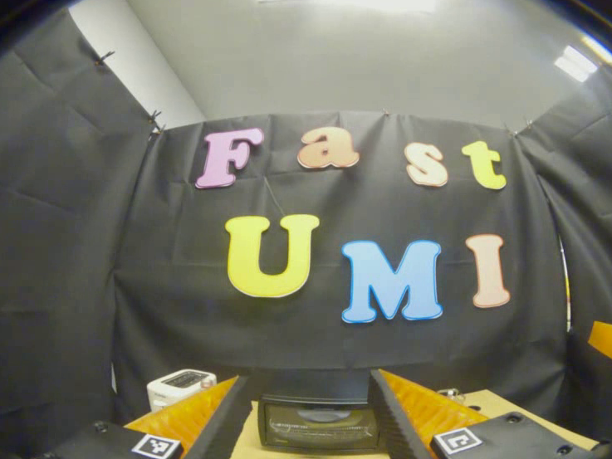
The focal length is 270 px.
**Question:** Depth estimate for the spot at pixel (372, 195), please. Measure in inches. Number only.
**Answer:** 41.1

**Question:** Measure how far the white toaster at (182, 386) and the black electric oven at (317, 425) are from each other. Measure in inches. Number only.
**Answer:** 15.0

**Question:** The black electric oven at (317, 425) or the white toaster at (182, 386), farther from camera?
**Answer:** white toaster

**Question:** Say the depth of the spot at pixel (467, 311). Measure in inches. Number only.
**Answer:** 32.3

**Question:** Estimate the distance from the camera to the spot at pixel (159, 355). Measure in inches. Number only.
**Answer:** 32.5

